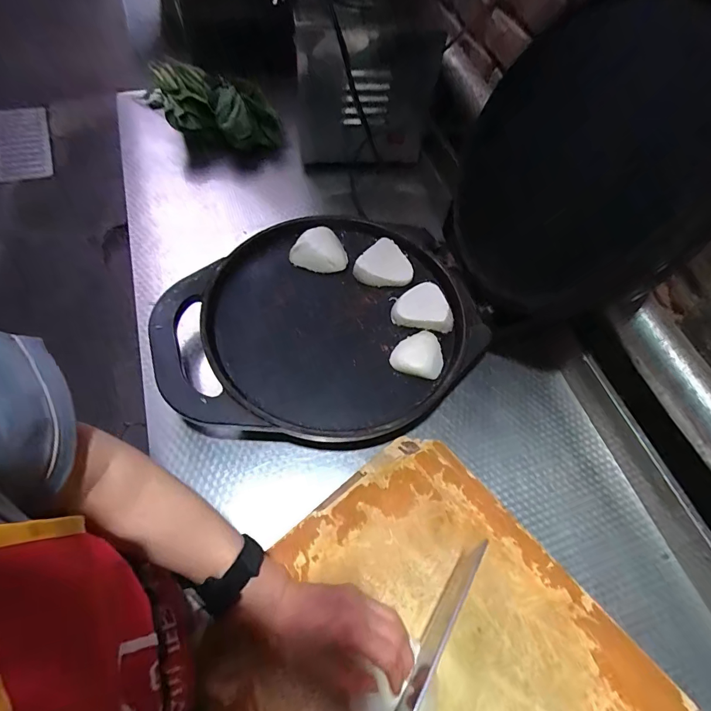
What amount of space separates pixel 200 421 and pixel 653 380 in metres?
0.551

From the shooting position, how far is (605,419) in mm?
584

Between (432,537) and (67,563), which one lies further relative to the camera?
(432,537)

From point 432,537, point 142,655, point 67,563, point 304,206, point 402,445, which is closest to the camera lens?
point 67,563

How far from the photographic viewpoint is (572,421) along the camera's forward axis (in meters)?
0.593

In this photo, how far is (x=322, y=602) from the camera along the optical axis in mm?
375

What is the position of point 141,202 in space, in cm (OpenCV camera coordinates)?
(-38.2, -27.2, 73.0)

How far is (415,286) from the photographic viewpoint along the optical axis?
23.71 inches

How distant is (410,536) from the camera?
0.488m

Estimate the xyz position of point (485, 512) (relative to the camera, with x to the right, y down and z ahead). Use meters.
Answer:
(0.163, 0.196, 0.511)

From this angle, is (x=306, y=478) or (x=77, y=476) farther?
(x=306, y=478)

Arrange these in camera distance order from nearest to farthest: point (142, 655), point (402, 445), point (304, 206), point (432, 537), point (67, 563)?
point (67, 563) → point (142, 655) → point (432, 537) → point (402, 445) → point (304, 206)

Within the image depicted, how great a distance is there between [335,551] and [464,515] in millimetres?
164

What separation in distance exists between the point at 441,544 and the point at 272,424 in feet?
0.805

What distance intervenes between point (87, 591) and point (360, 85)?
75.6 centimetres

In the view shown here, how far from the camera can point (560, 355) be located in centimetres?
61.1

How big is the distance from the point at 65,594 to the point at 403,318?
0.470m

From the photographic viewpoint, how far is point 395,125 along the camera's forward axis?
30.15 inches

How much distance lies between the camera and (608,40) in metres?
0.473

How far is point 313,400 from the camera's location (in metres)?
0.515

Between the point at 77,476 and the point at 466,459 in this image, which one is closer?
the point at 77,476

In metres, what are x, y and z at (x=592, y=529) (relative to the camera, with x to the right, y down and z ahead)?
(0.303, 0.223, 0.524)

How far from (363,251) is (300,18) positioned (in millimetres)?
391
